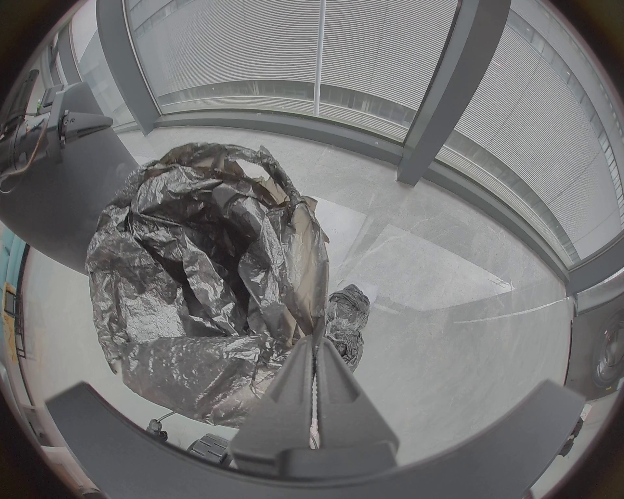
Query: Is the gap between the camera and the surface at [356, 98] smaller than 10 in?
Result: no
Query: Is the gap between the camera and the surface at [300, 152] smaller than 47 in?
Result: yes
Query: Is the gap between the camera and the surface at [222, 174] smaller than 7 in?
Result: yes
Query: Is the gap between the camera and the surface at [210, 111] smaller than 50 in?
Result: yes
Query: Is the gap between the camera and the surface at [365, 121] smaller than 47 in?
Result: yes
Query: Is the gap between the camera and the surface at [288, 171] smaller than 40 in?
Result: yes
